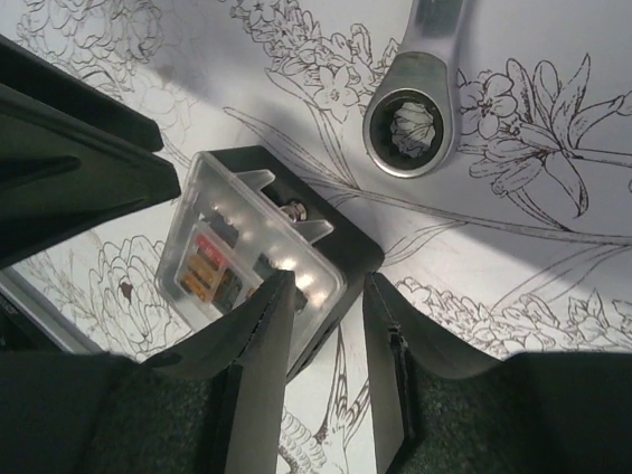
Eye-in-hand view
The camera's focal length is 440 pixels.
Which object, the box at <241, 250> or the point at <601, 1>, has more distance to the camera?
box at <241, 250>

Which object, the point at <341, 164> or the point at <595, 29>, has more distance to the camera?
point at <341, 164>

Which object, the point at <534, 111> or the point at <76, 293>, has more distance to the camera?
point at <76, 293>

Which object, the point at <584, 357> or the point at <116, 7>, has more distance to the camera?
point at <116, 7>

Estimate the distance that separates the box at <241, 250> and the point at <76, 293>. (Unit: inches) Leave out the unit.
9.3

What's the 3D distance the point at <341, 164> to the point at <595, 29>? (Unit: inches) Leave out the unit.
4.0

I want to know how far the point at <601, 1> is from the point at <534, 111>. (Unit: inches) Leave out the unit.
1.4

